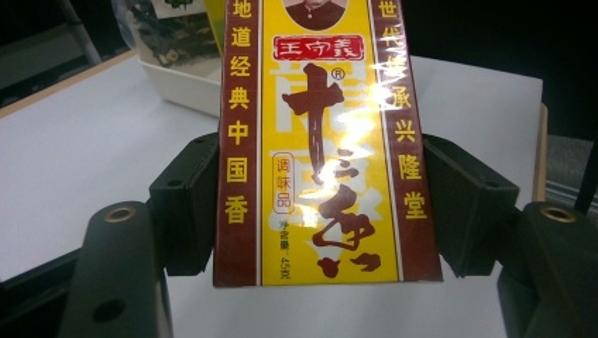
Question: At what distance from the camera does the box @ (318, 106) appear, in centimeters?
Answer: 8.2

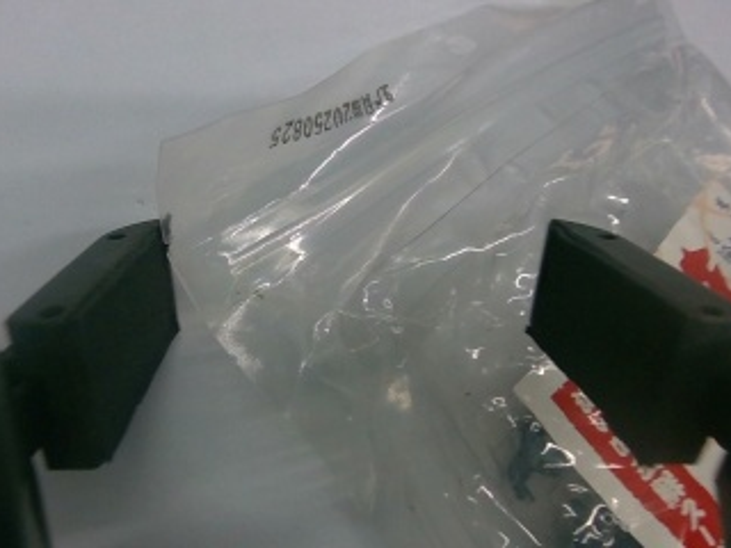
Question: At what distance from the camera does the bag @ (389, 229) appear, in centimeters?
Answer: 12.0

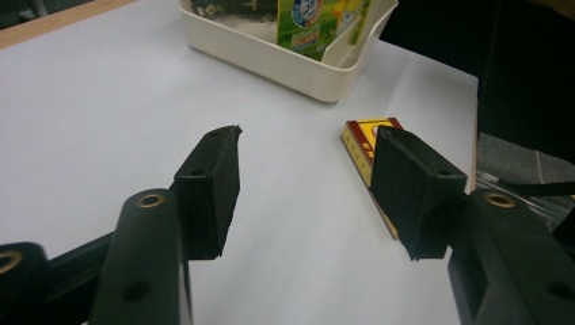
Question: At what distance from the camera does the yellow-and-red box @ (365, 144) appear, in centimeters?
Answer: 27.7

